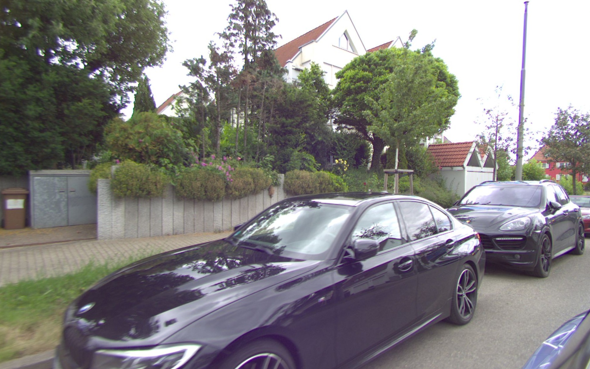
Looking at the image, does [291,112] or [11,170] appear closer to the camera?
[11,170]

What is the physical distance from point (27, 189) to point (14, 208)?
467 mm

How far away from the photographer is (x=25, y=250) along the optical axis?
19.0 feet

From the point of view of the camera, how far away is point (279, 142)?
36.2 feet

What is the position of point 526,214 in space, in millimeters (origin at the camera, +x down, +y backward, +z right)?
(476, -5482, 3887)

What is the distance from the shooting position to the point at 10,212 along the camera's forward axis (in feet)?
24.1

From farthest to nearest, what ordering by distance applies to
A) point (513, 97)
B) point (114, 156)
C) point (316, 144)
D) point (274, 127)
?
point (316, 144)
point (513, 97)
point (274, 127)
point (114, 156)

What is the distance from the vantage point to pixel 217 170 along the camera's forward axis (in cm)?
829

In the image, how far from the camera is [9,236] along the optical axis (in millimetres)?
6644

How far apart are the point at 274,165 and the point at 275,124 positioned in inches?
50.4

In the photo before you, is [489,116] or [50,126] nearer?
[50,126]

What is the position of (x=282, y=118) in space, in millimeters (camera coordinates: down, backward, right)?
(-2060, -10579, -410)

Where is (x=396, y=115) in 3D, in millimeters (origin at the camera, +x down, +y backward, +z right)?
(-1785, -8794, 2730)

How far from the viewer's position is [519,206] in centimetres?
599

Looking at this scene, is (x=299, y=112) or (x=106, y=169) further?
(x=299, y=112)

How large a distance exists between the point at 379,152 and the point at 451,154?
14.1 ft

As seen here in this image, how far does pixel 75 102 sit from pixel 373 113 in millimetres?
7359

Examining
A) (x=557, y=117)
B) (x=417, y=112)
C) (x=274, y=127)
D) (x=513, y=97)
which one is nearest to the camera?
(x=417, y=112)

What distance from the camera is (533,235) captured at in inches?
209

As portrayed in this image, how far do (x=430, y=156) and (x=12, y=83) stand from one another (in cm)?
1745

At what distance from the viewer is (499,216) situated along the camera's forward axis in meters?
5.71

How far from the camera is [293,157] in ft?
35.1

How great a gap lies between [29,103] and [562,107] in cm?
2770
